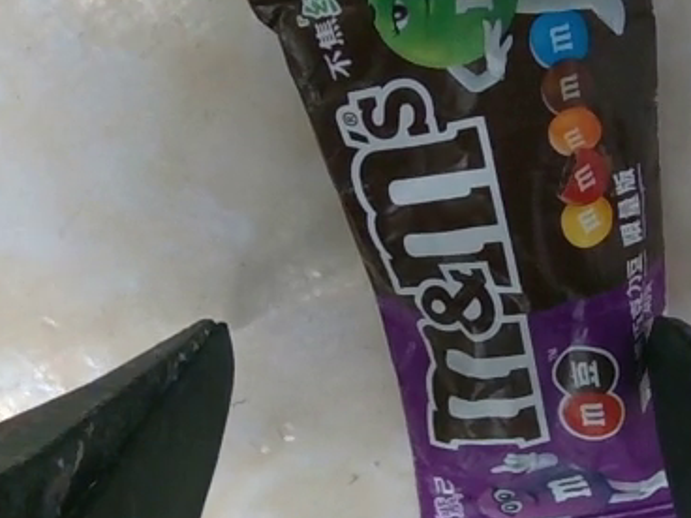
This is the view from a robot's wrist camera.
Estimate depth: the spot at pixel [276, 143].
=> The distance between the lens and the spot at pixel [276, 143] is 5.7 in.
Q: distance between the spot at pixel [314, 267] and the spot at pixel [218, 304]?
=> Measured point to point, the spot at pixel [314, 267] and the spot at pixel [218, 304] are 0.8 in apart.
Estimate the distance from the camera to the spot at pixel [425, 222].
=> The camera is separated from the spot at pixel [425, 222] by 5.0 in.
